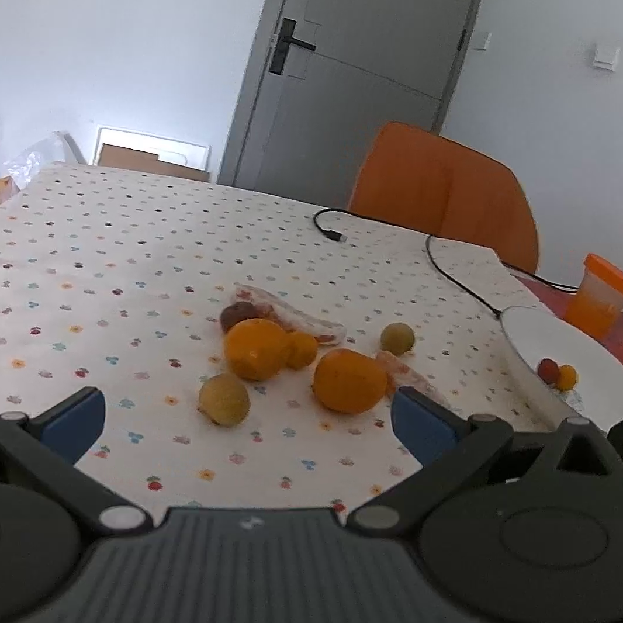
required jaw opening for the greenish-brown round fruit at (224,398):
3 cm
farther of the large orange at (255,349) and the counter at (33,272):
the counter
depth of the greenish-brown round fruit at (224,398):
22 cm
